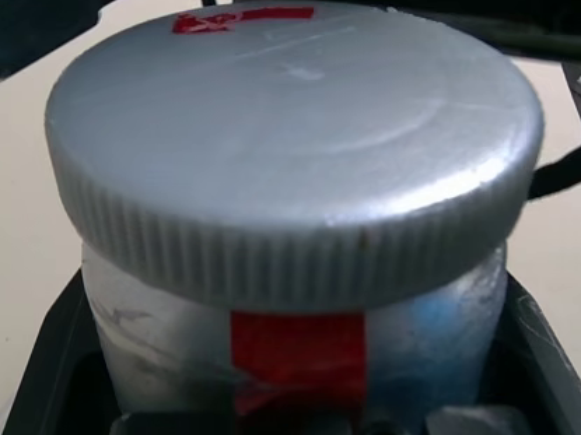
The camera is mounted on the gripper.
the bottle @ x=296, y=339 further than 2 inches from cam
Yep

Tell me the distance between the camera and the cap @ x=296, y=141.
2.5 inches

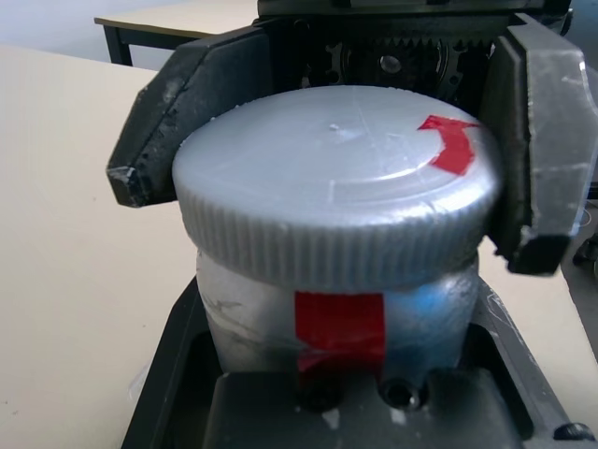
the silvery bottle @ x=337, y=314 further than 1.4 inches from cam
Yep

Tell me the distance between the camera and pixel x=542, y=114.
2.4 inches

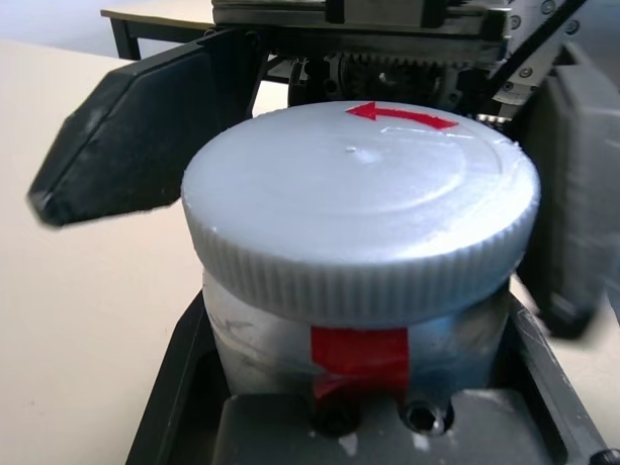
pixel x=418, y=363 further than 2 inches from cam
Yep

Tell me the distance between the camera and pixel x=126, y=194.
3.8 inches

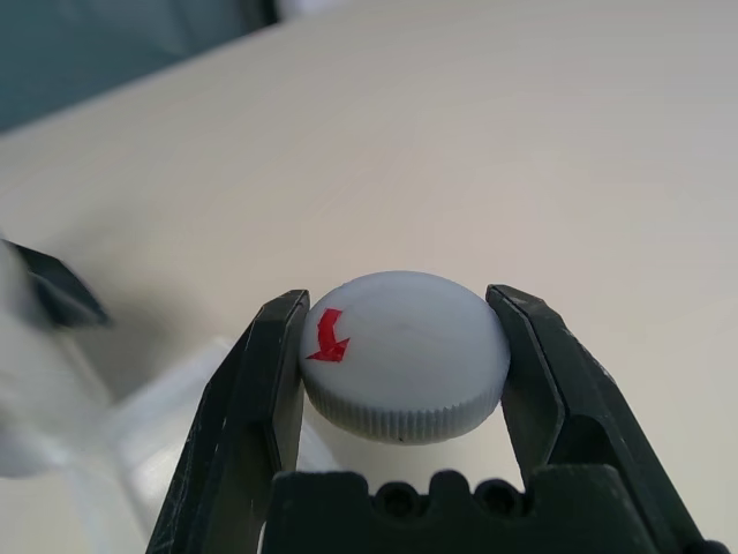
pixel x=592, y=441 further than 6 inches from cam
Nope

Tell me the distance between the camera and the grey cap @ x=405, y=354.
4.1 inches

